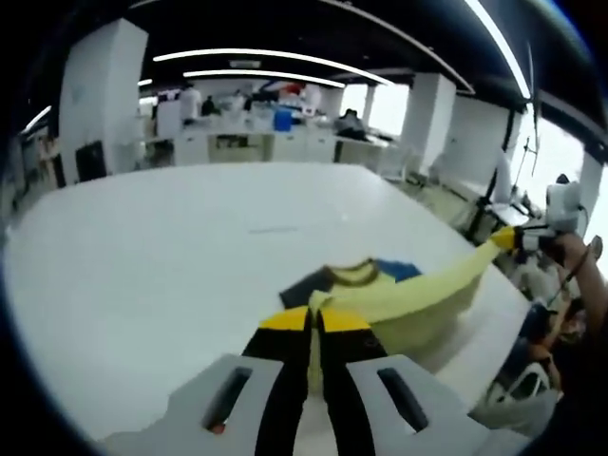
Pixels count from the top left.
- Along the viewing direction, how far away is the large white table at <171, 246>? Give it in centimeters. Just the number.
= 40
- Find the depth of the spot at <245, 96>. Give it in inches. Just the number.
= 197
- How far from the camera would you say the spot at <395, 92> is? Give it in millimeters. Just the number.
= 4250
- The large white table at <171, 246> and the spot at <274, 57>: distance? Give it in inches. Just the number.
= 224
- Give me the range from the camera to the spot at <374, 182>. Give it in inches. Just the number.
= 40
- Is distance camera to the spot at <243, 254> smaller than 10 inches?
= no
